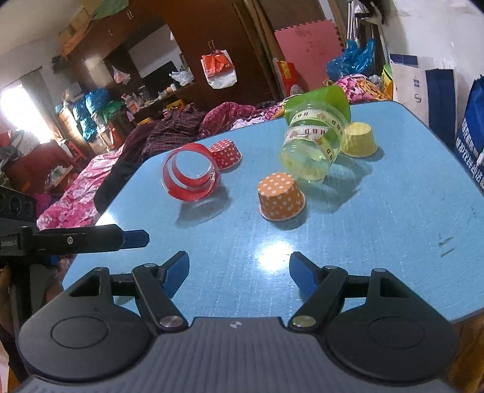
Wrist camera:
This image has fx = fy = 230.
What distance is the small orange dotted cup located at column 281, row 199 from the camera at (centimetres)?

20.8 cm

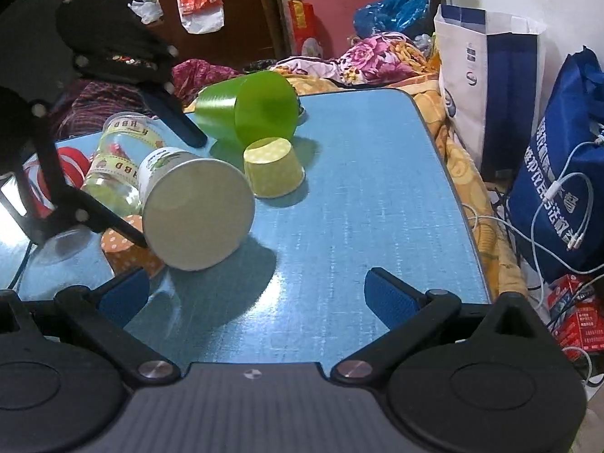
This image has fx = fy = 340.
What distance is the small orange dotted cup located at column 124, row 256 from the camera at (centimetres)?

20.9 cm

